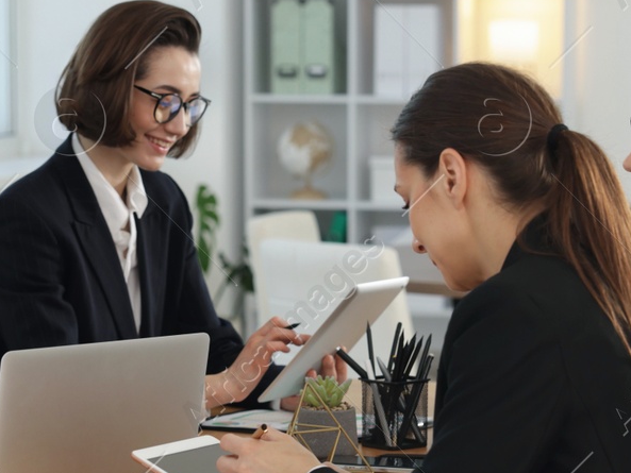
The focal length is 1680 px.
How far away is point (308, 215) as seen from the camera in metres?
5.35

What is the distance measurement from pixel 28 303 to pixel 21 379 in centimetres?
99

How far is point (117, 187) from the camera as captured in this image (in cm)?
301

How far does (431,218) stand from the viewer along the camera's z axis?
1.84 metres

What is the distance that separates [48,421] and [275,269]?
9.13ft

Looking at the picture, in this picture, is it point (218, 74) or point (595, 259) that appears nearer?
point (595, 259)

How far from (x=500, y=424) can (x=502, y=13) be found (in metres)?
5.17

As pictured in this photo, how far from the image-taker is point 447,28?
22.1 feet

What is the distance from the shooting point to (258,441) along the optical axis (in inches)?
72.0

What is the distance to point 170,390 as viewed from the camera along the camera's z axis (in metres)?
2.06

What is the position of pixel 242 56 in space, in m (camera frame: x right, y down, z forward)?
(-0.30, -0.73, 6.85)

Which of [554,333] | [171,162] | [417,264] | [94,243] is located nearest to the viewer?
[554,333]

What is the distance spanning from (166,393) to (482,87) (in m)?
0.56

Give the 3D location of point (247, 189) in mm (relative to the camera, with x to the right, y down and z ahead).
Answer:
(-280, -191, 6913)

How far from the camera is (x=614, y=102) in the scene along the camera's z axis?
22.1 ft

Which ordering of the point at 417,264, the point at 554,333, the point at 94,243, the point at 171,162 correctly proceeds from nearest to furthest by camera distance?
the point at 554,333 → the point at 94,243 → the point at 417,264 → the point at 171,162

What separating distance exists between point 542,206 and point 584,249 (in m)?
0.08

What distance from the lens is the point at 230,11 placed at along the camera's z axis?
6765mm

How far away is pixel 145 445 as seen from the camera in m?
2.05

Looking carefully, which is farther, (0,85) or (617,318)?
(0,85)

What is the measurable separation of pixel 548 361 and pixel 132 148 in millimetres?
1445

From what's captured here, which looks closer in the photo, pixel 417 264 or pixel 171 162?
pixel 417 264

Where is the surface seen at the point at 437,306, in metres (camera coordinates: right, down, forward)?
(0.50, 0.29, 6.88)
